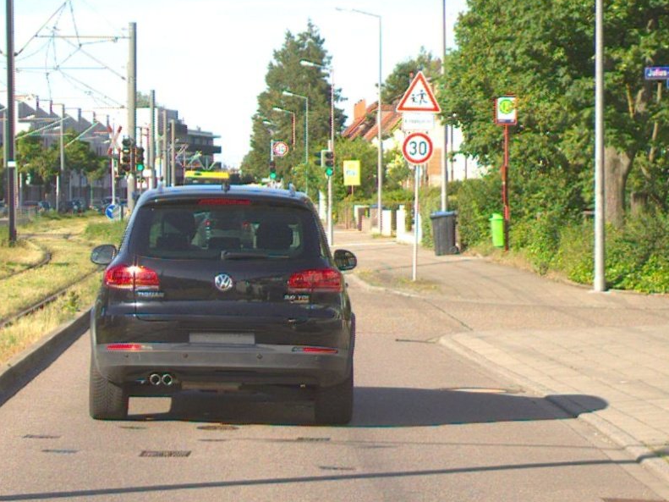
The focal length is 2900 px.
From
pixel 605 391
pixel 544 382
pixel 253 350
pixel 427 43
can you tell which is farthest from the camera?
pixel 427 43

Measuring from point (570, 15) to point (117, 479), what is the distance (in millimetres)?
34897

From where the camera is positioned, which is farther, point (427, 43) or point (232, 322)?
point (427, 43)

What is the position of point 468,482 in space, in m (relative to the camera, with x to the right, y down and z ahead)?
(0.75, 1.30, 16.36)

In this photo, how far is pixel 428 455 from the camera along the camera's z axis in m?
18.0

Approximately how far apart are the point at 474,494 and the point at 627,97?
33.7m

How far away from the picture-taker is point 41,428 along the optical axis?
63.4 ft

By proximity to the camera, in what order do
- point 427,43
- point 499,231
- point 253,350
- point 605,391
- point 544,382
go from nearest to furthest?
point 253,350 < point 605,391 < point 544,382 < point 427,43 < point 499,231

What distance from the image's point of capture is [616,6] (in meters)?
50.2

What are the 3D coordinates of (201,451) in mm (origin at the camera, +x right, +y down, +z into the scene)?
(-829, 1241, 18075)

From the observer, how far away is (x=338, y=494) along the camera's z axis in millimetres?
15377

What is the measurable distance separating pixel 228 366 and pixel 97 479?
10.6ft

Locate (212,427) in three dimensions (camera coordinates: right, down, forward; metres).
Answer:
(-0.83, 1.20, 19.83)

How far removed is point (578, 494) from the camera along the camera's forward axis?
15.6 m

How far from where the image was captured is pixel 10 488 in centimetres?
1539

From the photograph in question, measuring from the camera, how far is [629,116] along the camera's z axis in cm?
4875

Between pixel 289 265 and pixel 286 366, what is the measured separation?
2.20 feet

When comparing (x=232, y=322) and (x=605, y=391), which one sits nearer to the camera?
(x=232, y=322)

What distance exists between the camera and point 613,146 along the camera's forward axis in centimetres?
6032

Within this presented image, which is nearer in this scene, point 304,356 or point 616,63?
point 304,356

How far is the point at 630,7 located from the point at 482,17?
889 cm

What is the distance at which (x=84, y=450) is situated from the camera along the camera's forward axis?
17.9 metres

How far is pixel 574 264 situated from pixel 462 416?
106 feet
